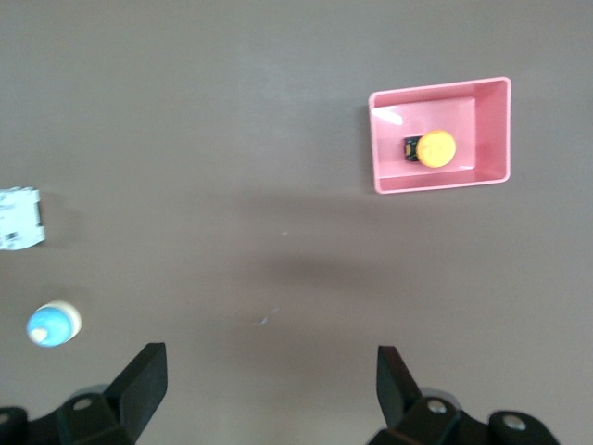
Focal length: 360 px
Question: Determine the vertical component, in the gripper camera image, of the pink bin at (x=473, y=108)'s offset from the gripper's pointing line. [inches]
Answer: up by 6.6

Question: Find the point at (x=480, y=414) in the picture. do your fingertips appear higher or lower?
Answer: higher

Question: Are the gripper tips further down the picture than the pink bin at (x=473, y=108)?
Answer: yes

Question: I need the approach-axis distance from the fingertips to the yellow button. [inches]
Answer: 8.8

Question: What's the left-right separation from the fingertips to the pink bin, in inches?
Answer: right by 9.0

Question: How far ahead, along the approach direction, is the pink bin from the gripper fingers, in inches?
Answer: 11.6

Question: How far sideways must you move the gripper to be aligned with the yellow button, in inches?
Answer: right by 6.2

